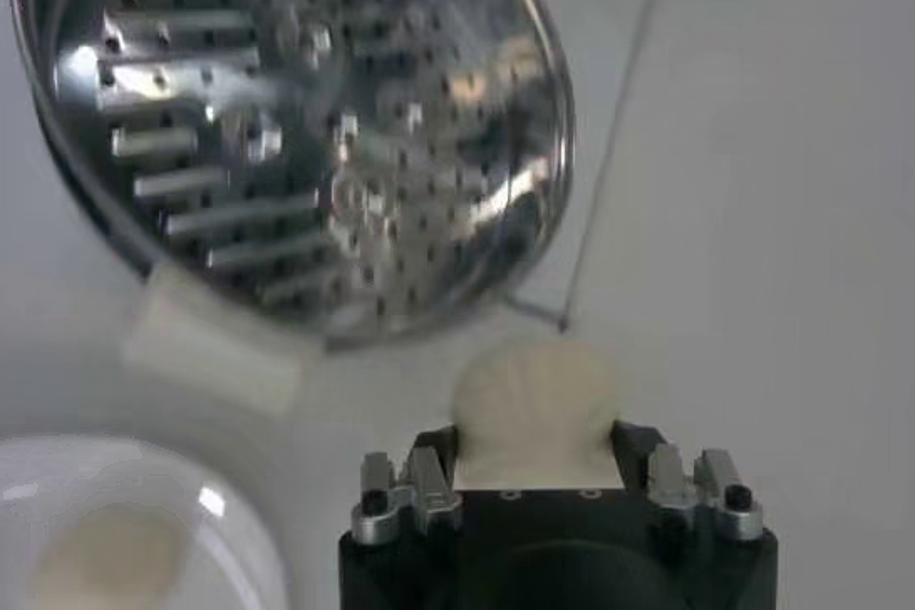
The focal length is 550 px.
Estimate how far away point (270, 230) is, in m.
0.331
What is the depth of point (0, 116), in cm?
38.0
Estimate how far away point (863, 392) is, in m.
0.363
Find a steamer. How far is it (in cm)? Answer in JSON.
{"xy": [309, 138], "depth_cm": 34.9}
